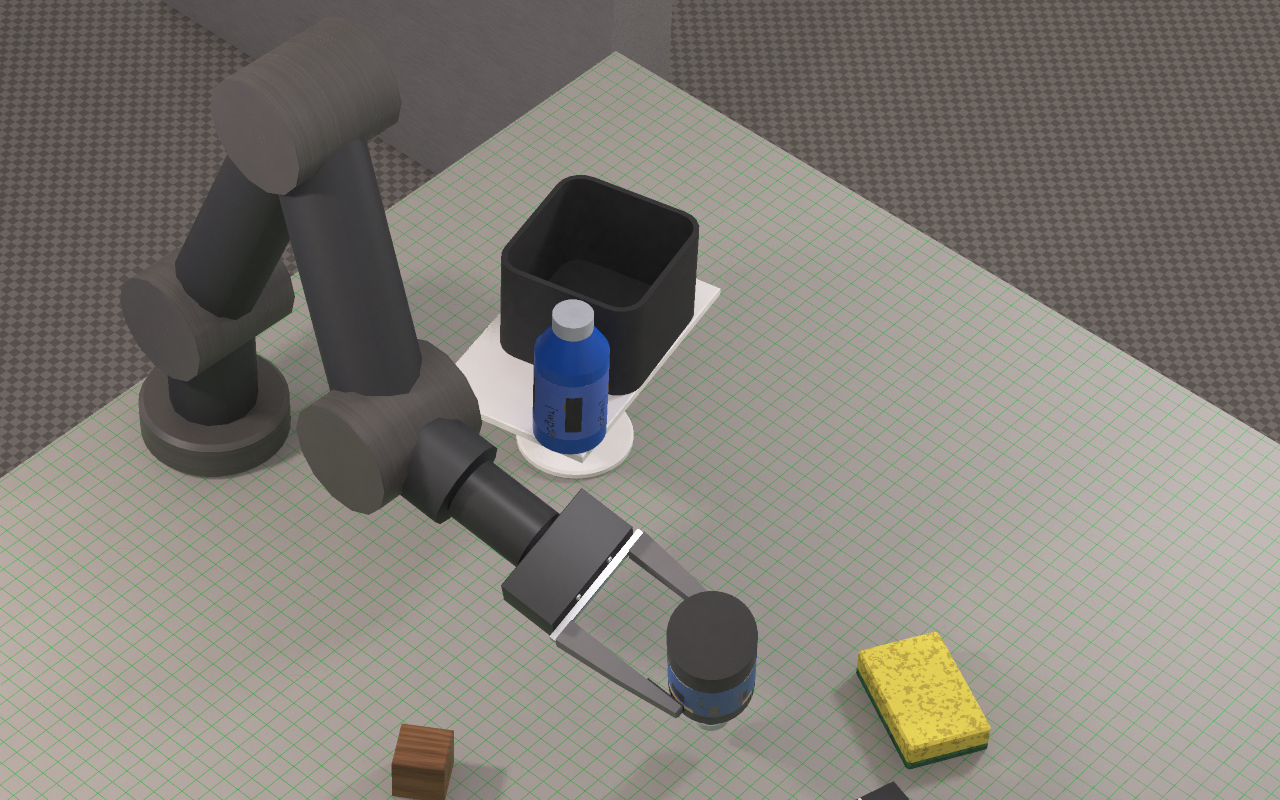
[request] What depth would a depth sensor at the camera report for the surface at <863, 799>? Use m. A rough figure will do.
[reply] 2.5
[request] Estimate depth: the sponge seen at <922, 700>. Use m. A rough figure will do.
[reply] 2.6
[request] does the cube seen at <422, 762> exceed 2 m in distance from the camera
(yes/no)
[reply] Yes.
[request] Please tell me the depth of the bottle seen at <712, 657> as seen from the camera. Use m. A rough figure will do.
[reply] 2.4
